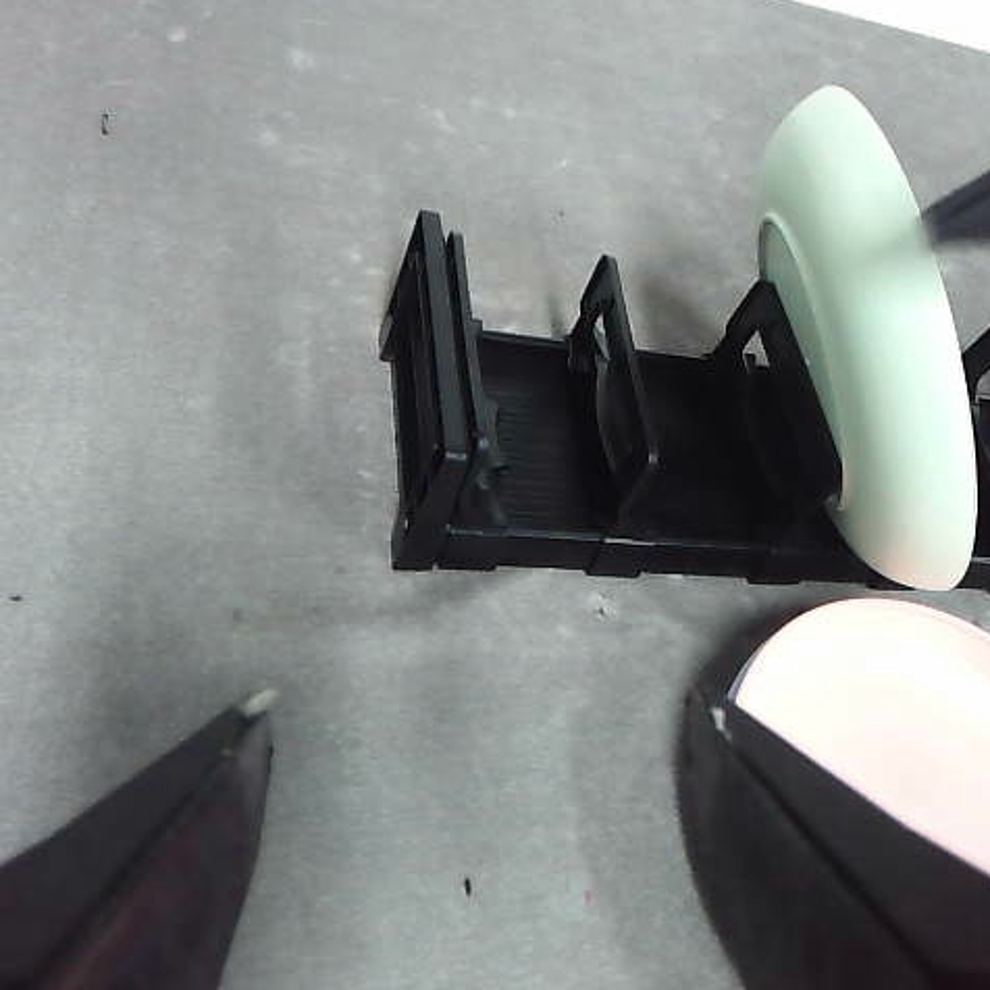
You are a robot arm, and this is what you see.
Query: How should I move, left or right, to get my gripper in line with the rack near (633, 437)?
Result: right
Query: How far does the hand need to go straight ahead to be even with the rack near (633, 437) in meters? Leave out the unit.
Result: 0.236
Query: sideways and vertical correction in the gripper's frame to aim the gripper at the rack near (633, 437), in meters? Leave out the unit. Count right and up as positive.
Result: (0.056, -0.034)
